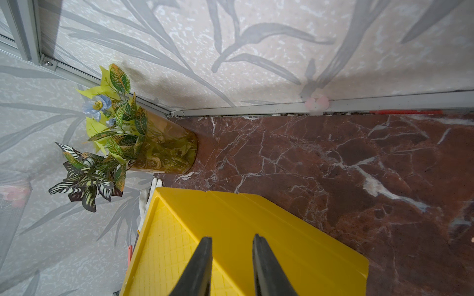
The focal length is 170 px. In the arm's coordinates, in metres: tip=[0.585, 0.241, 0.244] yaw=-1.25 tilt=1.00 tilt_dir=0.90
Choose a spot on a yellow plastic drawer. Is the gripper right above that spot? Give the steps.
Yellow plastic drawer: pixel (300, 241)
Going straight down, the gripper lands at: (327, 221)
Offset right in the image ≈ -0.009 m
Offset up in the image ≈ -0.015 m
Image right, in the arm's axes = (cos(yaw), sin(yaw)) = (cos(-1.25), sin(-1.25)) = (0.315, -0.949)
Image up, in the arm's axes = (-sin(yaw), cos(yaw)) = (0.949, 0.315)
Move = offset right · image right + offset up · image up = -0.009 · (0.315, -0.949) + (-0.015) · (0.949, 0.315) = (-0.017, 0.004) m
Target = tip + move = (0.585, 0.241) + (-0.017, 0.004) = (0.568, 0.245) m
Distance to move = √((-0.017)² + 0.004²) = 0.017 m
Lined up (within 0.02 m)? 0.017 < 0.02, so yes
